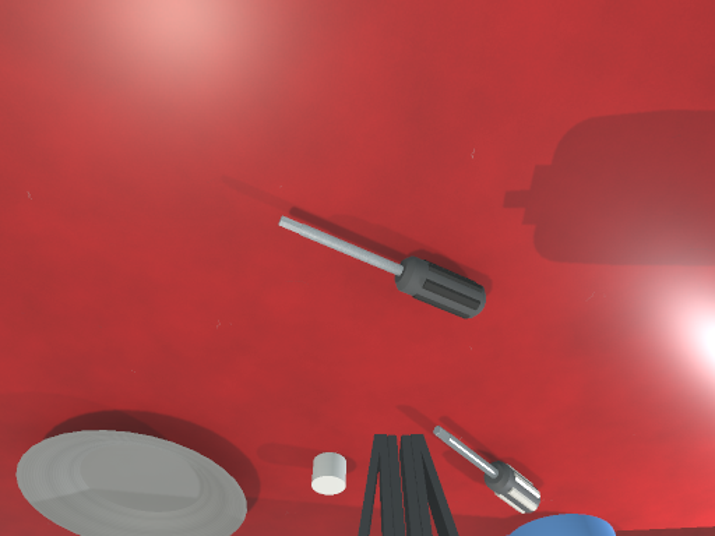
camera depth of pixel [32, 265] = 23 centimeters.
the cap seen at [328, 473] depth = 30 centimeters.
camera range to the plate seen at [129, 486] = 34 centimeters.
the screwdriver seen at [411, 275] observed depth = 21 centimeters.
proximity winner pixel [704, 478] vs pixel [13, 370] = Pixel [13, 370].
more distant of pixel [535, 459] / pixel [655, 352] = Pixel [535, 459].
